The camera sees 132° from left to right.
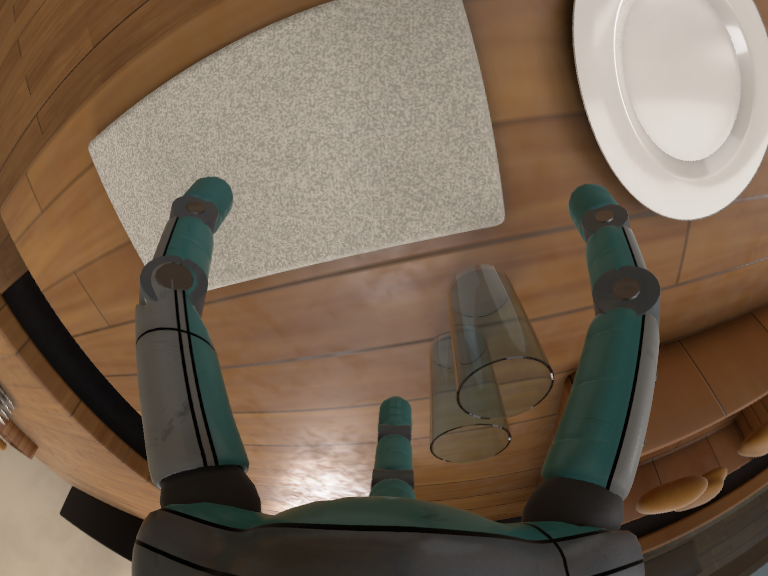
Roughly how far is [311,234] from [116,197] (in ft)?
0.694

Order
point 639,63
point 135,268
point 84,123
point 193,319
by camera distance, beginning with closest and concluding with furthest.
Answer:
1. point 193,319
2. point 639,63
3. point 84,123
4. point 135,268

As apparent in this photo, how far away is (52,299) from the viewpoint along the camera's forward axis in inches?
14.35

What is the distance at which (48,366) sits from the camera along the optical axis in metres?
0.478

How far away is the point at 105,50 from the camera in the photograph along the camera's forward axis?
2.527 feet

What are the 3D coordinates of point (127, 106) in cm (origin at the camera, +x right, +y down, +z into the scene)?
(-23.9, -16.9, 21.4)

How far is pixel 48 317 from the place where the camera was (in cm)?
53.2

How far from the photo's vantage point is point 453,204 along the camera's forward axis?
24.5cm

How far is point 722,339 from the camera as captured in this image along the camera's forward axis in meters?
0.294

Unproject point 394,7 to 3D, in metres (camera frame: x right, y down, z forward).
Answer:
(0.007, -0.184, 0.165)

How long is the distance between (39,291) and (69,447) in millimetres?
618

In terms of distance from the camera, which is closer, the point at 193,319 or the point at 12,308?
the point at 193,319

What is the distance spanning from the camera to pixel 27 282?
47.8 cm

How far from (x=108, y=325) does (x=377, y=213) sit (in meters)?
0.442

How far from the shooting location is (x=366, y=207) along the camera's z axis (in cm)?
25.1

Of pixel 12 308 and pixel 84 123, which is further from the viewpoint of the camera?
pixel 12 308

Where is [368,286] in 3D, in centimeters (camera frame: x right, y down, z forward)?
(-1.5, -0.1, 31.4)

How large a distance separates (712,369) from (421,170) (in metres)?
0.441

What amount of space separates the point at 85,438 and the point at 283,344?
0.775 meters

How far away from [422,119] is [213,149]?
0.534 feet

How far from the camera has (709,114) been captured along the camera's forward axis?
0.575ft

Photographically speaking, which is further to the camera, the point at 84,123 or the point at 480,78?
the point at 84,123

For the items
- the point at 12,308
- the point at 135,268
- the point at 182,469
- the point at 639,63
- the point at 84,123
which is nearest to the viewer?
the point at 182,469
